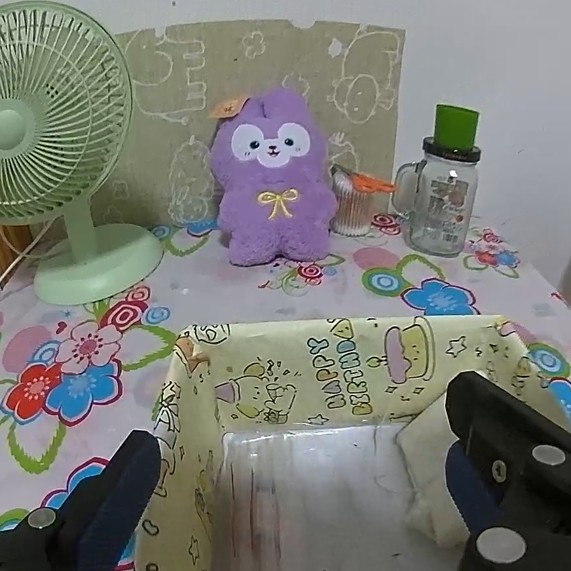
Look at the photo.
How wide does the purple plush at (269, 151) measure?
A. 7.4 in
B. 4.9 in
B. 4.9 in
Tell me the distance from the viewpoint to the purple plush at (269, 151).
A. 8.8 in
B. 16.8 in
B. 16.8 in
